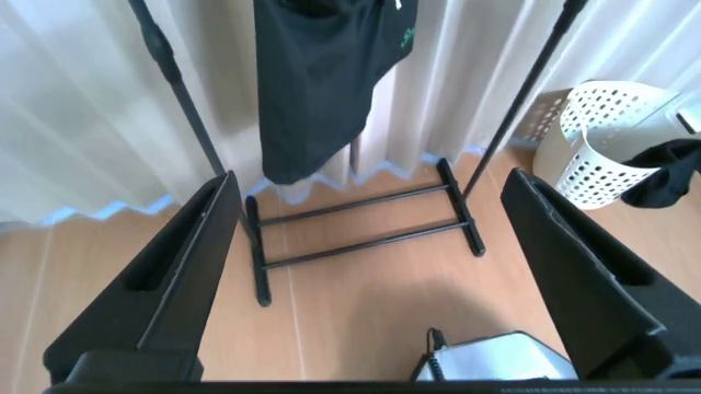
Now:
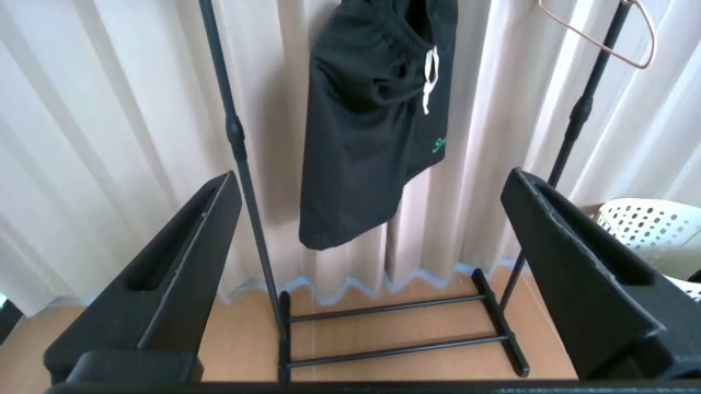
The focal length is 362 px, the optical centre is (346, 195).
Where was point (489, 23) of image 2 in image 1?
out of view
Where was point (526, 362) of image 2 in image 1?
[482, 244]
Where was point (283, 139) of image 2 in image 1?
[223, 35]
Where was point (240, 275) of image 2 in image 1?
[198, 179]
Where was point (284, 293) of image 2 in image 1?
[249, 199]
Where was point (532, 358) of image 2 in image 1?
[488, 239]
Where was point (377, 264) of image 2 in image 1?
[342, 160]
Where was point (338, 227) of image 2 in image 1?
[305, 158]
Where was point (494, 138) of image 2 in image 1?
[471, 22]
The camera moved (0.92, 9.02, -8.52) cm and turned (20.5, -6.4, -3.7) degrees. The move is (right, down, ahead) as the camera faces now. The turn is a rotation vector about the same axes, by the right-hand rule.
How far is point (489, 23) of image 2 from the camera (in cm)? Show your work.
In image 1: out of view, so can't triangulate
Estimated depth ≈ 77.8 cm
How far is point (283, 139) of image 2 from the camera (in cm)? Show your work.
In image 1: (223, 35)
Lens distortion: small
Without the rotation = (223, 35) rotated by (-20.5, 6.4, 3.7) degrees = (281, 171)
Shift in y = 171 - 139 = 32 px
Pixels from centre = 171 - 195 = -24 px
Depth = (focal length · move down - pixels from centre · move ahead) / shift = (362 · 9.02 - (-24) · (-8.52)) / 32 = (3265.24 - 204.48) / 32 = 3060.76 / 32 = 95.6 cm
